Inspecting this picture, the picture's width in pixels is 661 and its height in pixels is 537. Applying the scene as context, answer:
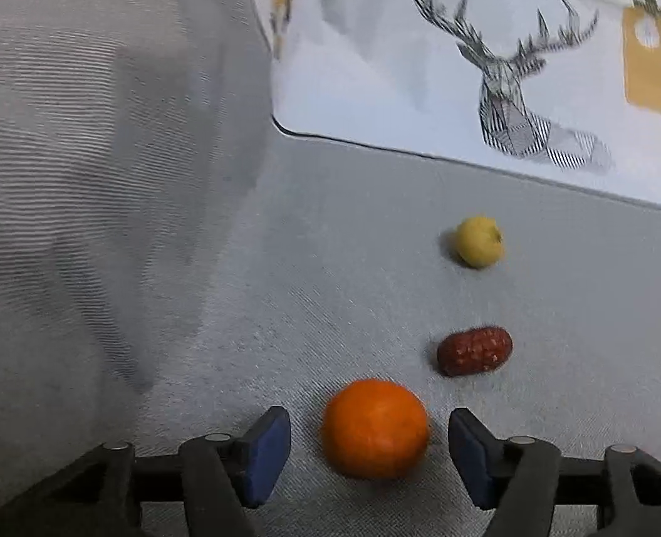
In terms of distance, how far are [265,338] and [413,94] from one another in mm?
256

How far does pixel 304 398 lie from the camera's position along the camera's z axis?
18.1 centimetres

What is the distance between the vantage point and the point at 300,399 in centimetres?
18.1

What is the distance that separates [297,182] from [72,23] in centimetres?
18.0

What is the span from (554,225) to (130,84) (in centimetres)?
25.5

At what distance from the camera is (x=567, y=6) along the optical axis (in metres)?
0.350

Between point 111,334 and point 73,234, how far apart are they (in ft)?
0.140

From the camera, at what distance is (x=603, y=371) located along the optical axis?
19.8 cm

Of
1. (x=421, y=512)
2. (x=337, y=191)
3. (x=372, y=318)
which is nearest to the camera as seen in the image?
(x=421, y=512)

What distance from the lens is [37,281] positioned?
0.094 metres

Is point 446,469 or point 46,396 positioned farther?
point 446,469

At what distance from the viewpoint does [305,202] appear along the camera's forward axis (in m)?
0.266

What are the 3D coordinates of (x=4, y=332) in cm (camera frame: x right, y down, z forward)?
(-7.2, 1.2, 8.3)

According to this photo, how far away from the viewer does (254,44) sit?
0.240 metres

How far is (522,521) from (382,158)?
0.270m

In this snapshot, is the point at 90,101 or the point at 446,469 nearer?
the point at 90,101

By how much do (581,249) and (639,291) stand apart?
46 mm

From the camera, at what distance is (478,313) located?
22.0 centimetres

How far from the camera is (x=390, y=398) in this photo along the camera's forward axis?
14.6 centimetres

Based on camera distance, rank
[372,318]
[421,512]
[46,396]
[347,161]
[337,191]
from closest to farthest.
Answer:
[46,396] → [421,512] → [372,318] → [337,191] → [347,161]

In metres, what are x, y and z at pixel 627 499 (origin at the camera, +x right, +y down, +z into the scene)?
(0.050, 0.039, 0.060)

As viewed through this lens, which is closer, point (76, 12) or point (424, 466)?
point (76, 12)

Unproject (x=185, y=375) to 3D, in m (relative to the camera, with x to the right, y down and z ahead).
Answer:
(-0.060, 0.043, 0.183)
